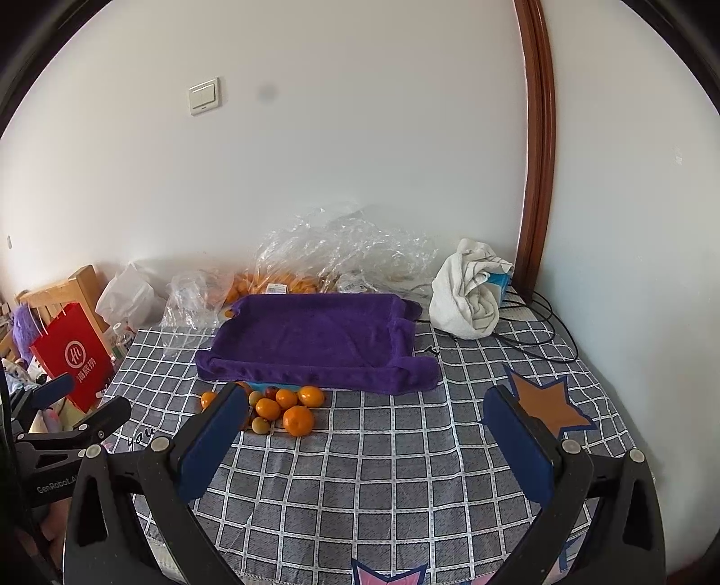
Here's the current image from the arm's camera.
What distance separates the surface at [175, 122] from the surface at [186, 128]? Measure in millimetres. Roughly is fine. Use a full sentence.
The surface at [175, 122] and the surface at [186, 128] are 43 millimetres apart.
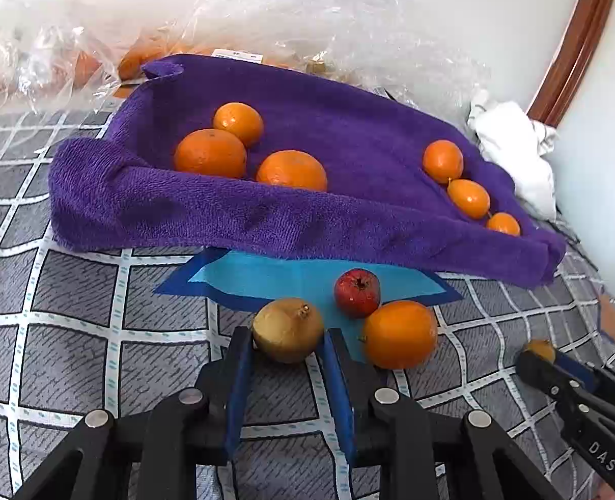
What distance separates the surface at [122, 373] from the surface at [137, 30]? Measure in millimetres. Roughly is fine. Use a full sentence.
The surface at [122, 373] and the surface at [137, 30] are 325 millimetres apart.
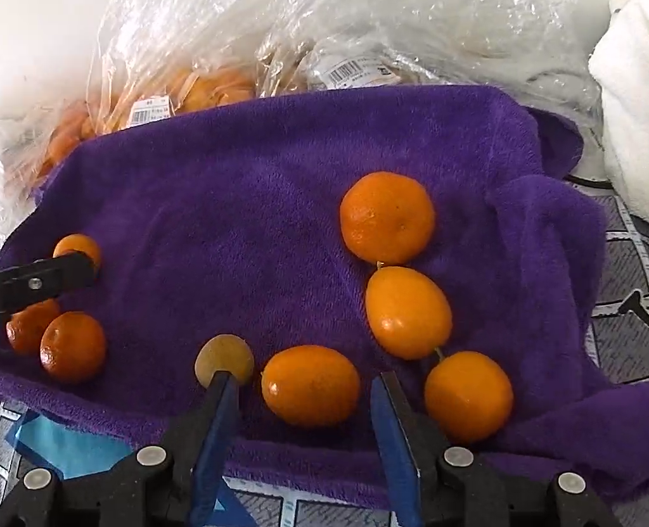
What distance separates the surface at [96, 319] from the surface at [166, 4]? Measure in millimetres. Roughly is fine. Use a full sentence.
The surface at [96, 319] and the surface at [166, 4] are 273 millimetres apart.
